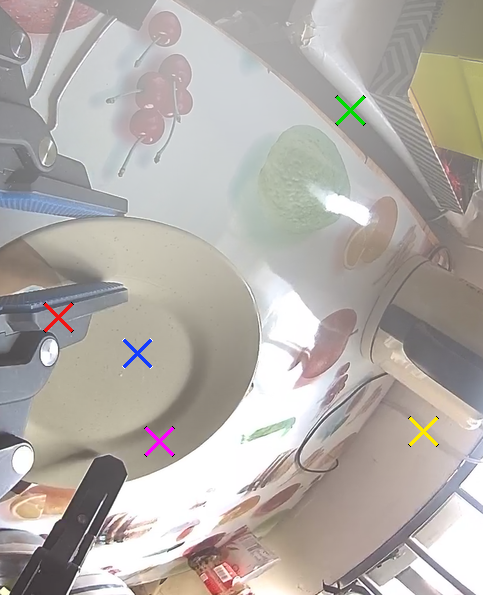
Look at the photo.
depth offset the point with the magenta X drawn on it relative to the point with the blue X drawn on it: 1.1 inches
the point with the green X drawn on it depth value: 10.3 inches
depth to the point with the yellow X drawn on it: 21.2 inches
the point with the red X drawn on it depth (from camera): 3.1 inches
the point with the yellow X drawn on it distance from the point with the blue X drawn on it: 22.7 inches
